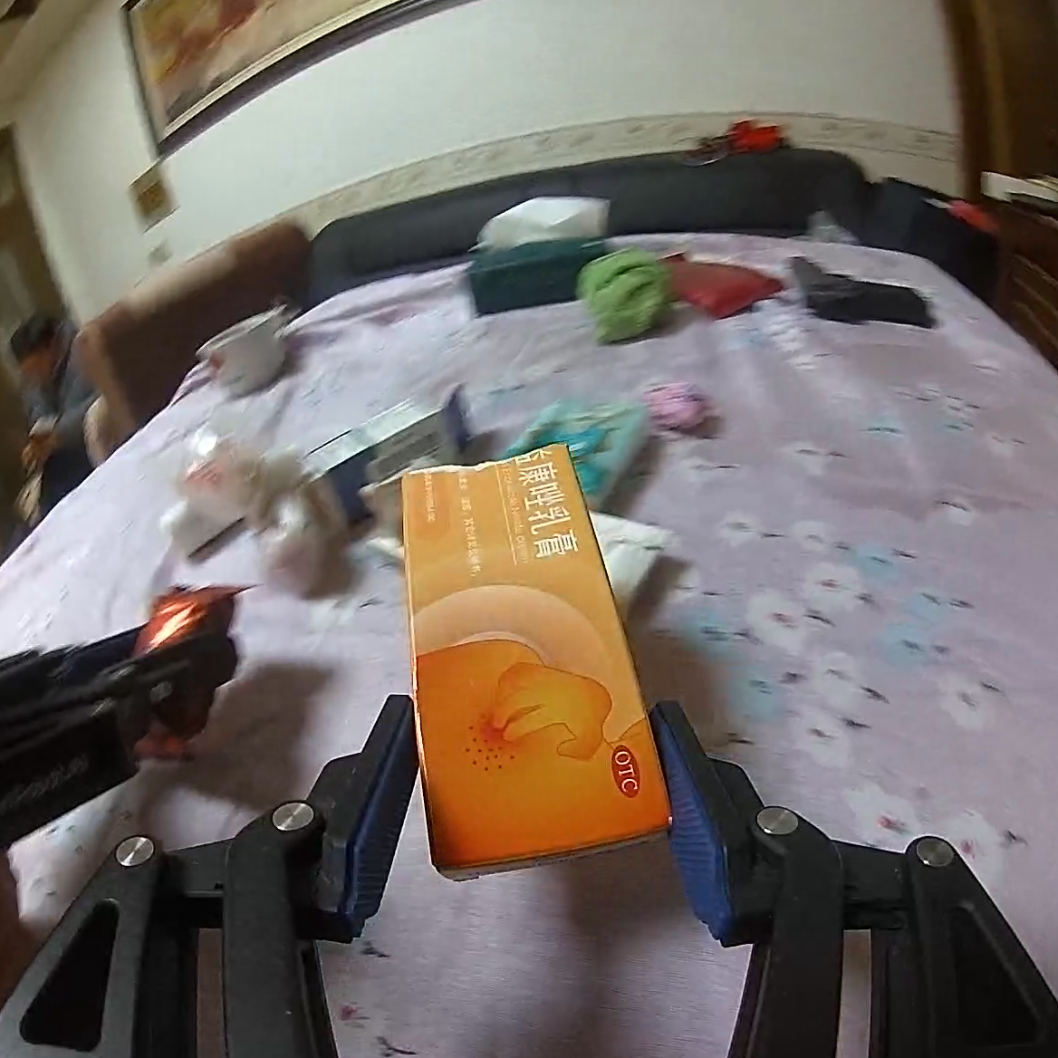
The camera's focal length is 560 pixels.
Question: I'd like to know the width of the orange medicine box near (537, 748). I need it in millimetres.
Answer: roughly 45 millimetres

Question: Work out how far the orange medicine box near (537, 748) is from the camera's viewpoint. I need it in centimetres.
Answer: roughly 10.3 centimetres

